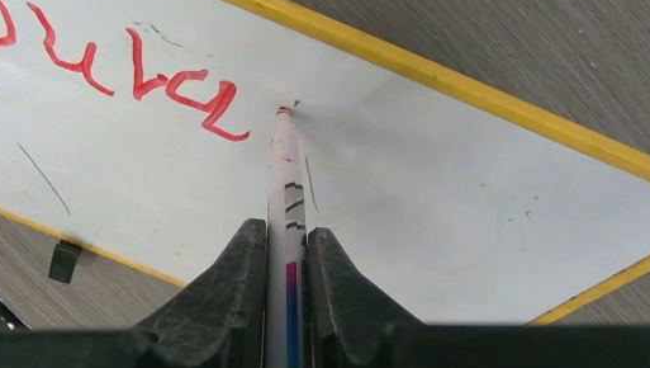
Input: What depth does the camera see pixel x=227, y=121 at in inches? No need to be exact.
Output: 8
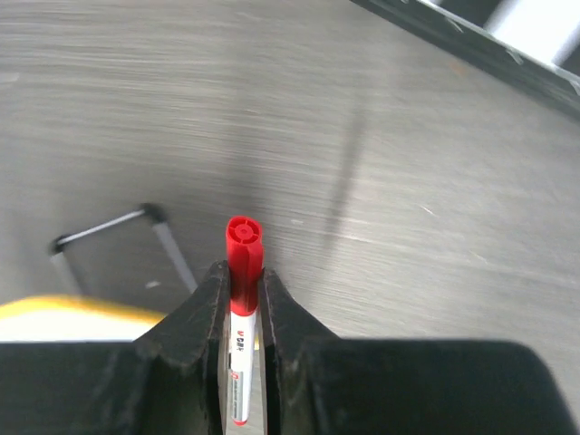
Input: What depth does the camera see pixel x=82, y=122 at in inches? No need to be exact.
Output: 14
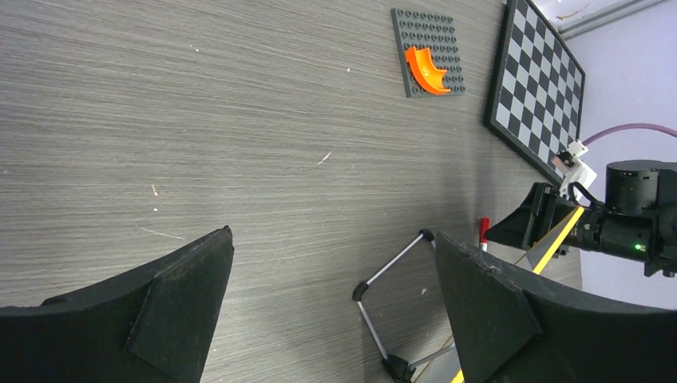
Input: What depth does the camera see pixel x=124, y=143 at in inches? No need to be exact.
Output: 12
